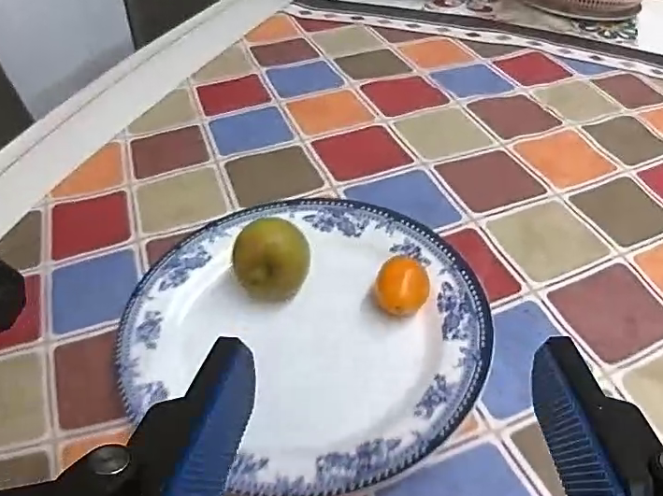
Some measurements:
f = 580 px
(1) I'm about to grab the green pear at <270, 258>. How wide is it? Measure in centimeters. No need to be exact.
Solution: Roughly 5 centimeters.
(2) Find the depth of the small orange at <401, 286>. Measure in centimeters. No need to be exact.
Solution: Roughly 33 centimeters.
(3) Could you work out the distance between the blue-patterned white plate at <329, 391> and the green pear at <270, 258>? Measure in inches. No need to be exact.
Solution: Roughly 3 inches.
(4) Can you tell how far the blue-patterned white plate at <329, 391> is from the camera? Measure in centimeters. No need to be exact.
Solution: Roughly 30 centimeters.
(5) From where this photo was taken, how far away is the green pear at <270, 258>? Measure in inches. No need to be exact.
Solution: Roughly 13 inches.
